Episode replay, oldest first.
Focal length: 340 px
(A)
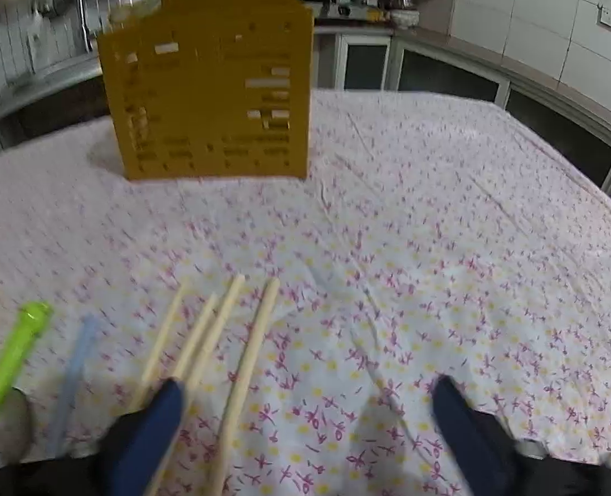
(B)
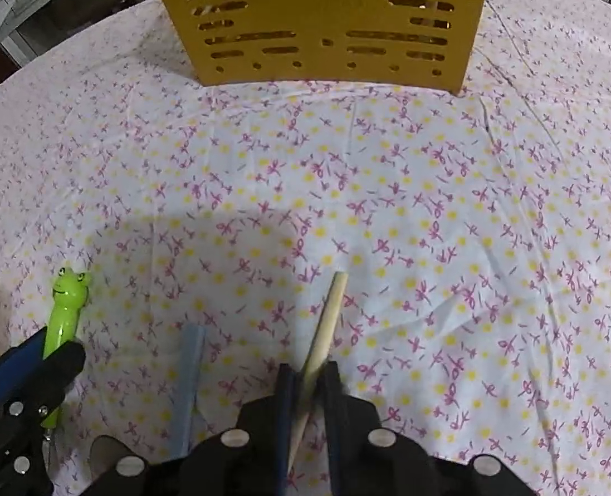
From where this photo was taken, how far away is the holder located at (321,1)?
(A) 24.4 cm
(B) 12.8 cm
B
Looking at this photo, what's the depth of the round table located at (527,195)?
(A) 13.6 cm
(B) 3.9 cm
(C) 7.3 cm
A
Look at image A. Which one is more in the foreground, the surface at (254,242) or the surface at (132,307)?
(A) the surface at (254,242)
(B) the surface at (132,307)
B
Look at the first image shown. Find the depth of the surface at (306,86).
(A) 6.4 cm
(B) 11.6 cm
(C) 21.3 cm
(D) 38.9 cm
C
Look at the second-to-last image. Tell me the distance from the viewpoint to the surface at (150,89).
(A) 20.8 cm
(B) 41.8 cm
A
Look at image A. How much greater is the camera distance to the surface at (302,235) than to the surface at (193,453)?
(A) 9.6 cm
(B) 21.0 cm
A
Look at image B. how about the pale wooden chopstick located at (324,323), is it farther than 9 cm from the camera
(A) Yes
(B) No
A
